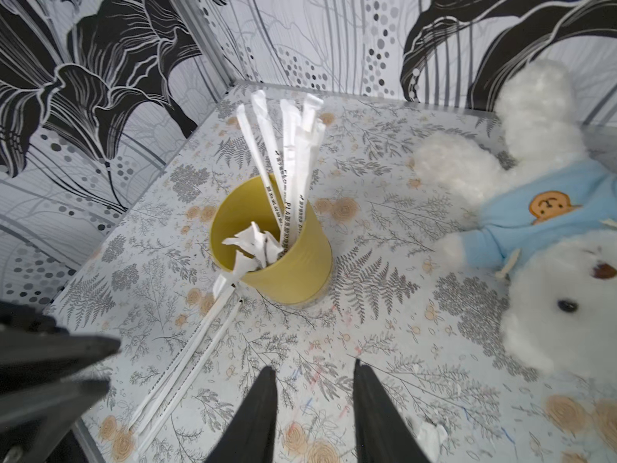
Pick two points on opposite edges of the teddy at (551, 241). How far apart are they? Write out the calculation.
True size: about 30.2 cm
Edge pixels: (551, 61), (551, 371)
Apparent size = 371 - 61 = 310 px
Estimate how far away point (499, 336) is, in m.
0.295
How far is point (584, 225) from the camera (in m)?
0.230
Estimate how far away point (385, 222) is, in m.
0.400
